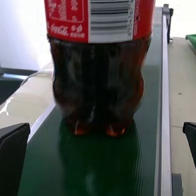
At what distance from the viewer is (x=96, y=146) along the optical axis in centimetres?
14.4

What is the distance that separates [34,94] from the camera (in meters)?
0.35

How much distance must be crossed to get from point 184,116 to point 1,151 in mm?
264

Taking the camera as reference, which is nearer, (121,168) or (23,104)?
(121,168)

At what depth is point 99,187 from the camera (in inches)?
4.68

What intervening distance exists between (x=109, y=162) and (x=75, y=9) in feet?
0.28

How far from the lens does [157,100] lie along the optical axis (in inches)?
7.53

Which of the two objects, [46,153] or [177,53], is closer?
[46,153]

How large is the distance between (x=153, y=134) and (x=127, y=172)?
3.8cm

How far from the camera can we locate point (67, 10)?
4.73 inches

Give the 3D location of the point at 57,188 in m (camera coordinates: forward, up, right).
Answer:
(0.116, -0.047, -0.021)

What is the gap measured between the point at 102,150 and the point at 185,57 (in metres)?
0.38

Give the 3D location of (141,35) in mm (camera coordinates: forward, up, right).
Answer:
(132, 35, 24)

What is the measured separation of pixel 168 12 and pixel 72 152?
0.48 metres

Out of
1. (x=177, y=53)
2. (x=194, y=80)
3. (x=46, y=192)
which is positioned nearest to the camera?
(x=46, y=192)

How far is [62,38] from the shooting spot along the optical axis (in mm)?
131

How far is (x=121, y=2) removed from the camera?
11.7 cm

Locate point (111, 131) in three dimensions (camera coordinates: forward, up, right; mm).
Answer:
(151, -22, 9)

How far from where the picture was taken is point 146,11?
127 millimetres

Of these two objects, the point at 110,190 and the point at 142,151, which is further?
the point at 142,151

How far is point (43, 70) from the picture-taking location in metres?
0.42

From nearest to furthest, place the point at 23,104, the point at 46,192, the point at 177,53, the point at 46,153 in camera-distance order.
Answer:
the point at 46,192 < the point at 46,153 < the point at 23,104 < the point at 177,53
